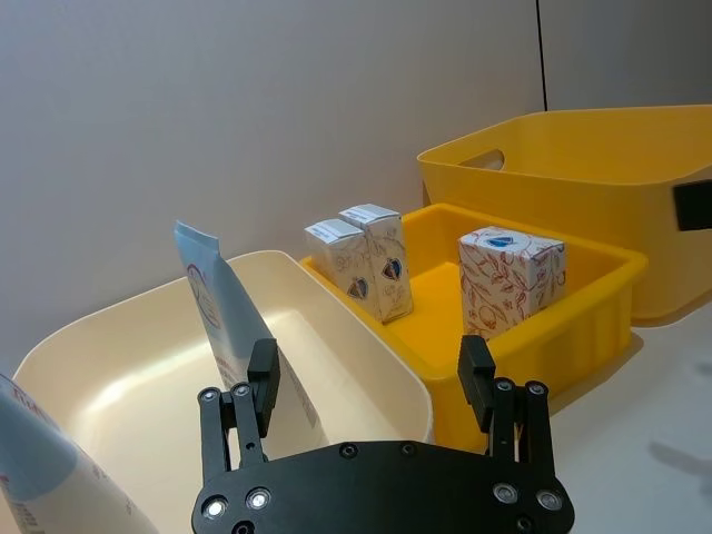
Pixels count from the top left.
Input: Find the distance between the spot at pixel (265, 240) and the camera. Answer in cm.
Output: Roughly 47.8 centimetres.
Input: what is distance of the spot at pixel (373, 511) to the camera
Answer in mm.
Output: Close to 108 millimetres.
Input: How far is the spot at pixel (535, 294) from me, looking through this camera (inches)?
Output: Its depth is about 10.3 inches.
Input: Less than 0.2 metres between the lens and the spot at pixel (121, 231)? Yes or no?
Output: no
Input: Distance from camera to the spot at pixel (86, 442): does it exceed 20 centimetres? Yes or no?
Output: yes
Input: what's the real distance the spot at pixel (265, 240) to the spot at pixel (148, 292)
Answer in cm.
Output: It's about 12.9 centimetres.
